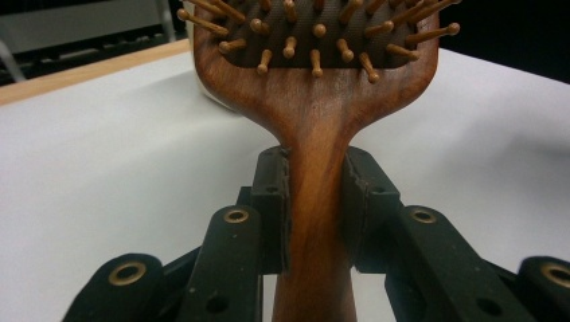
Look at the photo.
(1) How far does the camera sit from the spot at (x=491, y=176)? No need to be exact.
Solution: About 25 centimetres
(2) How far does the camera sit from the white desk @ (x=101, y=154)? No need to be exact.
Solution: About 25 centimetres
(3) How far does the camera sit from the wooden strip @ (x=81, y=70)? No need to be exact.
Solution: About 40 centimetres
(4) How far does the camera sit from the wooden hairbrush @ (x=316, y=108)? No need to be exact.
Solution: About 10 centimetres
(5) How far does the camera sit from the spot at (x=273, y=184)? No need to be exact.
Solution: About 8 centimetres
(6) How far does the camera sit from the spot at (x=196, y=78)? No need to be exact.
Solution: About 35 centimetres
